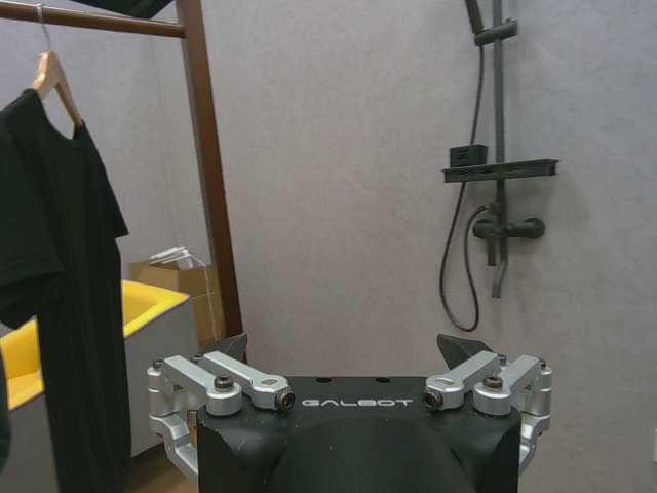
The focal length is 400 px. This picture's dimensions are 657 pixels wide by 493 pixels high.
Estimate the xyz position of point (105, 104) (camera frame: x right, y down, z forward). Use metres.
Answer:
(-1.180, -0.782, 2.153)

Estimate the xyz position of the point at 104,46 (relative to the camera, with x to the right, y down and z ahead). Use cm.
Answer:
(-117.7, -108.5, 213.5)

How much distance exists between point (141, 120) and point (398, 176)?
65.32 inches

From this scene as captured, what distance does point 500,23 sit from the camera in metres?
1.042

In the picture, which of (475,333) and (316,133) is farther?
(316,133)

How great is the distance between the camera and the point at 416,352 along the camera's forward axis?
1.423 meters

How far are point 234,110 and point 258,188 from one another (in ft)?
1.205

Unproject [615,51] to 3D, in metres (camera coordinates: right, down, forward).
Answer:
(0.698, -0.472, 0.955)

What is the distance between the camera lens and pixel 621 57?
3.116 feet

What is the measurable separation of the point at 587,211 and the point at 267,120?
120.1 centimetres

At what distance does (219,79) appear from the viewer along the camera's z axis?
1763 millimetres

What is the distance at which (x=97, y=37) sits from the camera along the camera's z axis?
2.091m

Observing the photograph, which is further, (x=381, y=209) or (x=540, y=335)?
(x=381, y=209)

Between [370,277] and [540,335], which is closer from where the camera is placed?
[540,335]

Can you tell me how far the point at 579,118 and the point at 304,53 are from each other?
96.0cm

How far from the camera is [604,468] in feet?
3.661

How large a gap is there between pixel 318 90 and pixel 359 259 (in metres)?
0.645

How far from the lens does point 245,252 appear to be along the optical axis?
1.889m

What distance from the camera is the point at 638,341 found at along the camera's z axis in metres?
1.022

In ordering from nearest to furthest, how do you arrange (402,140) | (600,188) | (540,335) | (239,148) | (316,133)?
(600,188) → (540,335) → (402,140) → (316,133) → (239,148)

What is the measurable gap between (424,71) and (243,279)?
1.202 m

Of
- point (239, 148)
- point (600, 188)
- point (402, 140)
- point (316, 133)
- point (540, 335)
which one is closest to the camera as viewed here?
point (600, 188)

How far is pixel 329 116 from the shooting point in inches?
58.28
